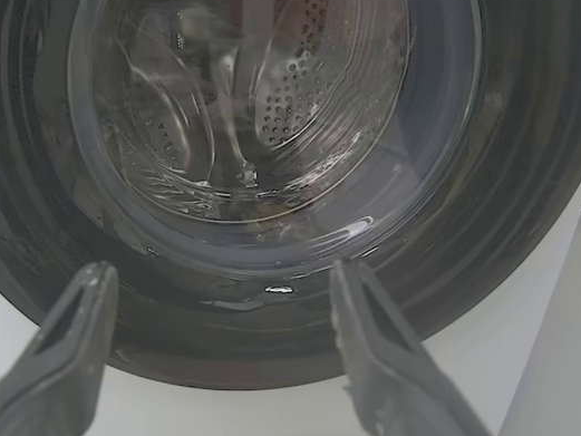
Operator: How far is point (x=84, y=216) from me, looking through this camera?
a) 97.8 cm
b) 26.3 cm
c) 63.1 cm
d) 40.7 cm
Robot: d) 40.7 cm
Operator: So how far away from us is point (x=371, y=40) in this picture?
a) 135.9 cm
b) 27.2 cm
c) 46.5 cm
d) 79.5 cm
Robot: c) 46.5 cm
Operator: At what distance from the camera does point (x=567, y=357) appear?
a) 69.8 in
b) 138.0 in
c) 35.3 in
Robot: c) 35.3 in
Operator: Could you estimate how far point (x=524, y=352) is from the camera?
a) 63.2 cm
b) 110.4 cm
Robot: a) 63.2 cm
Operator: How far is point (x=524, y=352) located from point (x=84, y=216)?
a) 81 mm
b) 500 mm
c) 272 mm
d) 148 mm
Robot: b) 500 mm
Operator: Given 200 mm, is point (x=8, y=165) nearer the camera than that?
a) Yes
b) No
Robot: b) No
